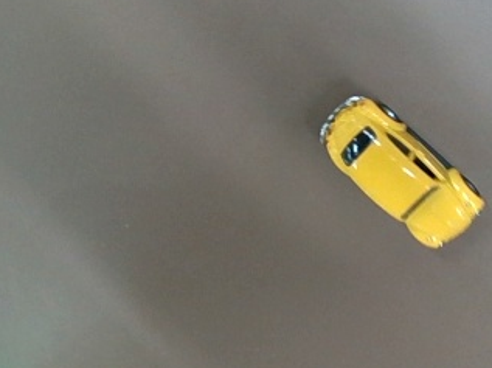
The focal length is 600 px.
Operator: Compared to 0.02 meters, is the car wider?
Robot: yes
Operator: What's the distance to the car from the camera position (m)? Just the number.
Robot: 0.349
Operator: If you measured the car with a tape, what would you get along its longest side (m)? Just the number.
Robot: 0.107
